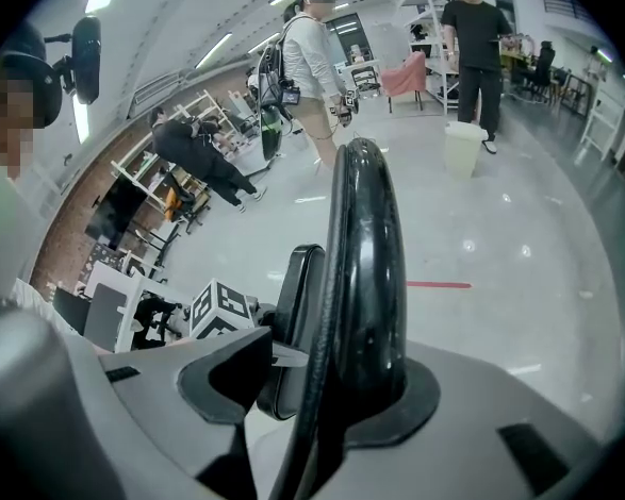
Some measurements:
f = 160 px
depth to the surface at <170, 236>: 295 cm.
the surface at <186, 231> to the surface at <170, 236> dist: 95 cm.
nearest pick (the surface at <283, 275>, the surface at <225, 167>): The surface at <283, 275>.
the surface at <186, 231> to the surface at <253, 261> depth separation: 108 cm.
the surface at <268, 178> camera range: 217 cm.
